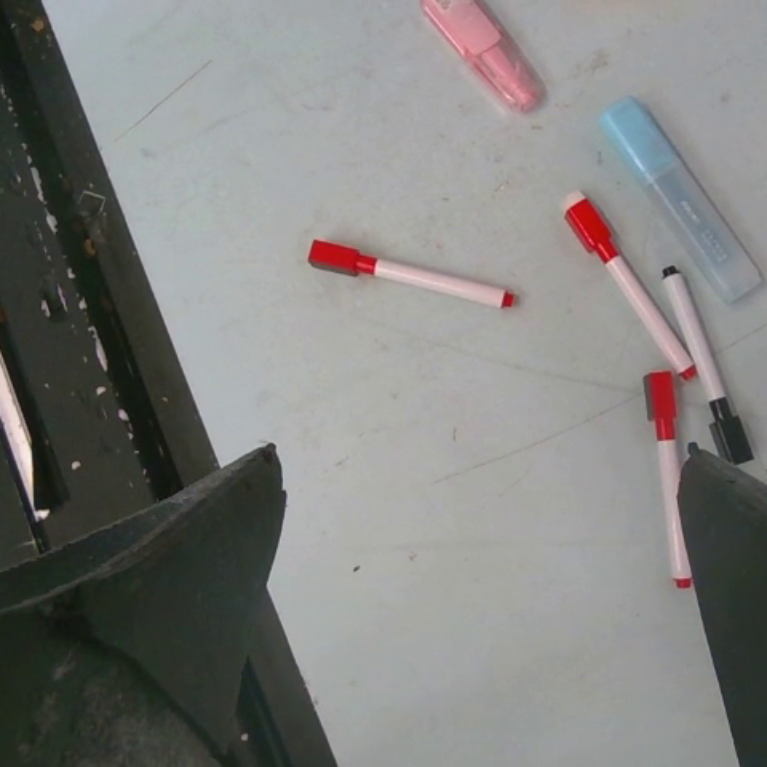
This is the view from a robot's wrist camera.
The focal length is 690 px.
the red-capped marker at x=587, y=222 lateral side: Right
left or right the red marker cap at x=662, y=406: Right
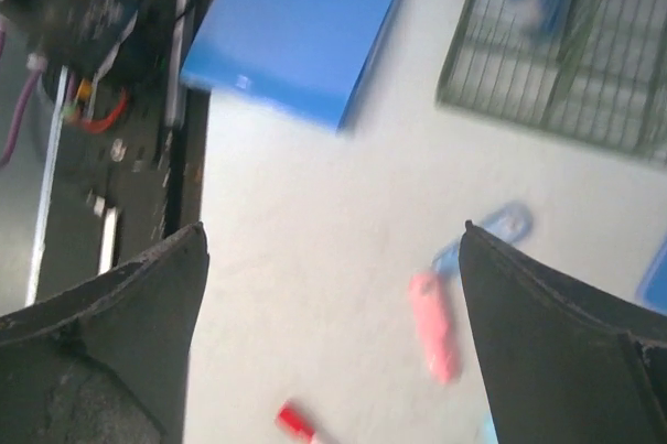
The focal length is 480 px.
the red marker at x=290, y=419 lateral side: Left
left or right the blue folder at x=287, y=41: Left
